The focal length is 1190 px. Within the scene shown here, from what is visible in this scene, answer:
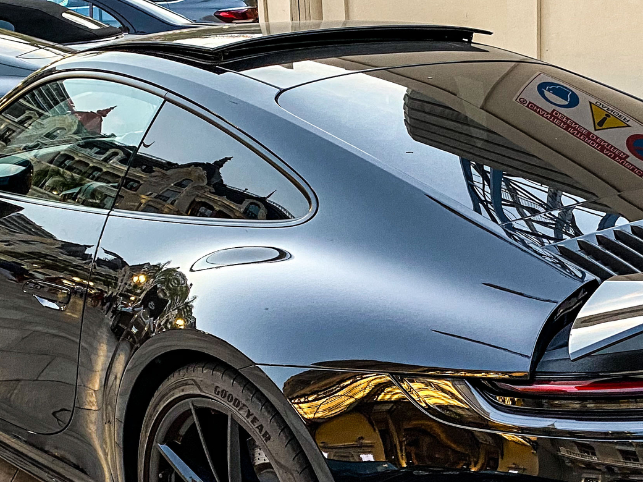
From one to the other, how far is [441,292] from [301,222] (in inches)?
18.6

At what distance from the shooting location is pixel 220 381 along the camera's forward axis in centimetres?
269

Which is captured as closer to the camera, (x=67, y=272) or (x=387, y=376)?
(x=387, y=376)

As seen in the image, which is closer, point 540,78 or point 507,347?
point 507,347

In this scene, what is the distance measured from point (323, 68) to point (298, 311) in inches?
35.9

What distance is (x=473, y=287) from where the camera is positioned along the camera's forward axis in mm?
2309

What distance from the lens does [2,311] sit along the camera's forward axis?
3617 mm

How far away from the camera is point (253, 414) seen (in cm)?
259

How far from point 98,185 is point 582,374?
66.1 inches

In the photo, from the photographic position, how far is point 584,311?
2.11 meters

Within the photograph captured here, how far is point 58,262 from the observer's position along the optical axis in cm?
333

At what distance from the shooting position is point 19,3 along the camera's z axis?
32.6 feet

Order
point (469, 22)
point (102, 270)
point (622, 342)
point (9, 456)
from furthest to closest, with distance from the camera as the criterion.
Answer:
1. point (469, 22)
2. point (9, 456)
3. point (102, 270)
4. point (622, 342)

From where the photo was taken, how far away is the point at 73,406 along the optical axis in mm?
3329

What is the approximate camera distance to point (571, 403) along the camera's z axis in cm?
212

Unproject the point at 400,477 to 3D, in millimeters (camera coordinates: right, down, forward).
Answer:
(152, 461, 2279)

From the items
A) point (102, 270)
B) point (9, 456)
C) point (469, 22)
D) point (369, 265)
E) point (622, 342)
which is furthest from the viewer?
point (469, 22)

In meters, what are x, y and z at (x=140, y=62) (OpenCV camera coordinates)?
(-0.49, -0.48, 3.41)

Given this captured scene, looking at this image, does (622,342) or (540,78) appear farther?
(540,78)

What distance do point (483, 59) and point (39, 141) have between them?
136 centimetres

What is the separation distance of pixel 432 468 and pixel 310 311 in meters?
0.46

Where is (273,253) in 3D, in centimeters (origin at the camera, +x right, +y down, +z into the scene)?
(-10, 3, 270)

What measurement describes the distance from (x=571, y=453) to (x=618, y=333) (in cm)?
25
